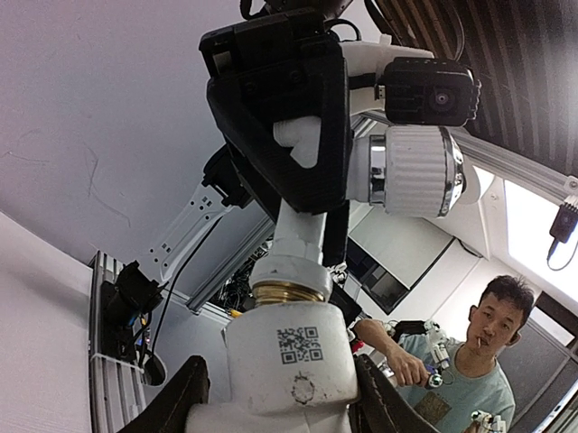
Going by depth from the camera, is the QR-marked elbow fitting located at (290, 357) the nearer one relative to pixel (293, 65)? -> yes
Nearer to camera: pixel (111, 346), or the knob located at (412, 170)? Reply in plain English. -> The knob located at (412, 170), by the look of it.
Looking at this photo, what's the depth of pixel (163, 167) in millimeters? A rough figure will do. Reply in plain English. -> It's roughly 628 mm from the lens.
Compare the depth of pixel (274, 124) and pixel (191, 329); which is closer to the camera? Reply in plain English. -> Pixel (274, 124), by the look of it.
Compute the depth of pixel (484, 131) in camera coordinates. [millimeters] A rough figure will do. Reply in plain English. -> Estimated at 2203 mm.
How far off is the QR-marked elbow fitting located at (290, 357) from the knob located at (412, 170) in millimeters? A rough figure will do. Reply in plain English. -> roughly 77 mm
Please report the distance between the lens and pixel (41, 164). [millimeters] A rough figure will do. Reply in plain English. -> 496 mm or so.
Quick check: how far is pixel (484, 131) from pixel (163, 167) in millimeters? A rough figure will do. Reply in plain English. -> Just about 2625 mm.
